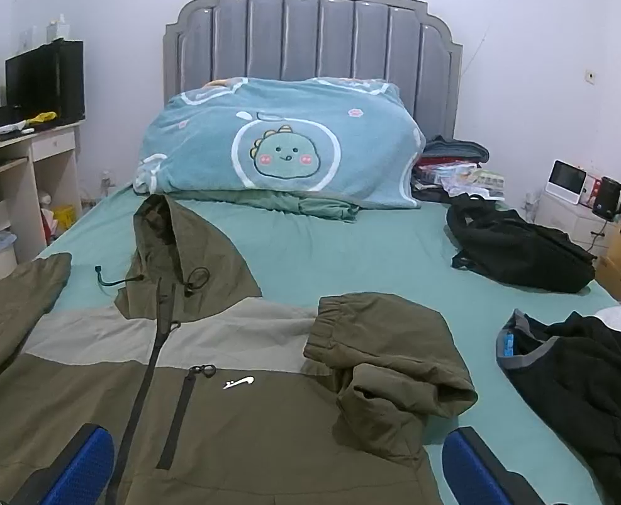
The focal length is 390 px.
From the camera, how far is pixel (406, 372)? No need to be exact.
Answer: 41 cm
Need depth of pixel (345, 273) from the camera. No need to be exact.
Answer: 77 cm
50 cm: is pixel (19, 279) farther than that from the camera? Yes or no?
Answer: Yes
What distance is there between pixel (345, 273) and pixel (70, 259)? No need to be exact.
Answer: 58 cm
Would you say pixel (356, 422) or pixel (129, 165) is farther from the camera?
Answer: Pixel (129, 165)
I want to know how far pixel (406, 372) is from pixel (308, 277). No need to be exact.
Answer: 36 cm
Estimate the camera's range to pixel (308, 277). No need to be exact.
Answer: 75 cm
